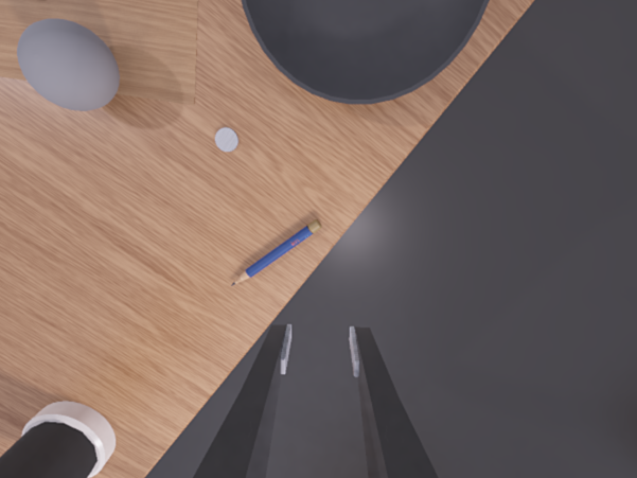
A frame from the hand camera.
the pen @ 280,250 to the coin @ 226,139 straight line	4.0 inches
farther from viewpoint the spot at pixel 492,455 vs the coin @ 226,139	The spot at pixel 492,455
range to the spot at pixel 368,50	9.3 inches
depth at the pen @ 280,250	10.9 inches
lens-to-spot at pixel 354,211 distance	10.8 inches
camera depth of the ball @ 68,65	8.0 inches
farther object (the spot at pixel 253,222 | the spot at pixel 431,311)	The spot at pixel 431,311
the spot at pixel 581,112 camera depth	33.1 inches
